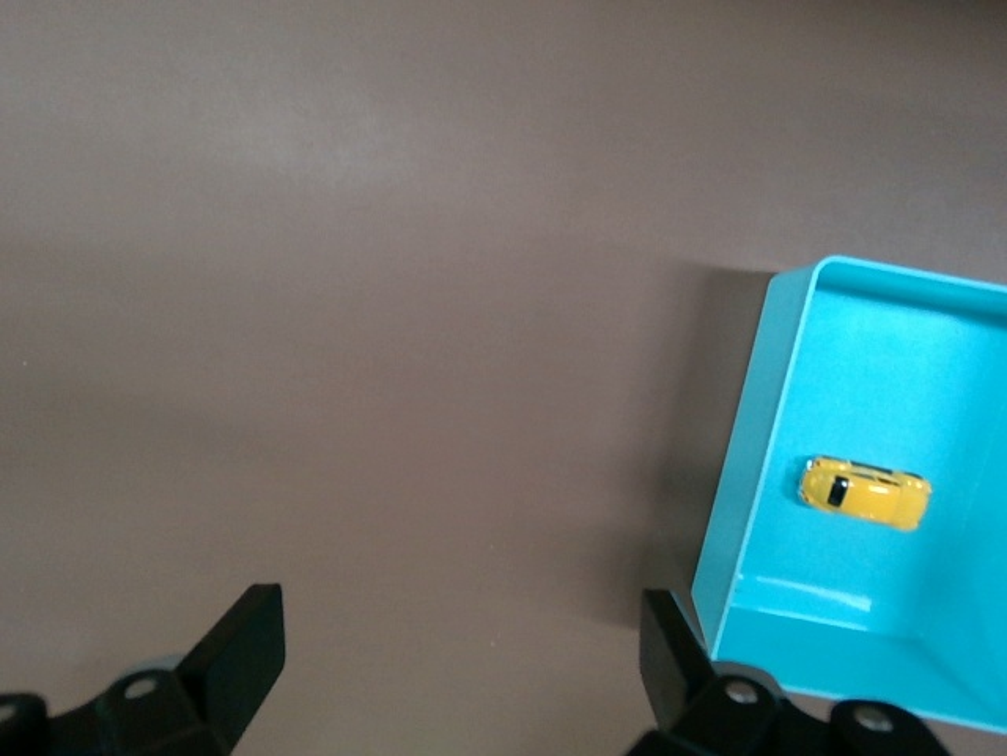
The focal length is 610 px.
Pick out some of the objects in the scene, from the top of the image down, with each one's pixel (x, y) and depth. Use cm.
- blue plastic bin: [883, 364], 51.3 cm
- yellow toy car: [828, 484], 50.6 cm

